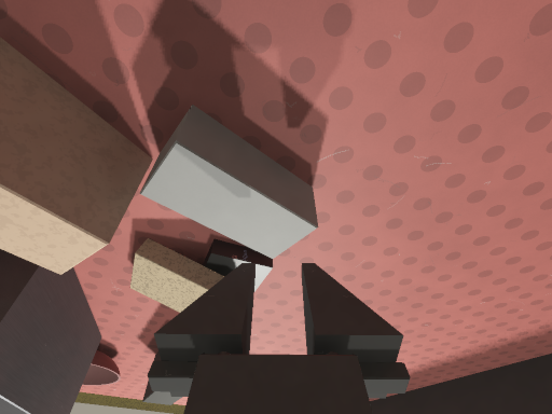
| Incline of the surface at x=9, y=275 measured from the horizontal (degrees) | 90 |
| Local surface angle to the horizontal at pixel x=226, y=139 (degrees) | 90 |
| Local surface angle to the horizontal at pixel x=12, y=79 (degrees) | 90 |
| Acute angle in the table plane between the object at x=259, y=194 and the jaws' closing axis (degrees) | 40 |
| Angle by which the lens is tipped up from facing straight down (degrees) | 45 |
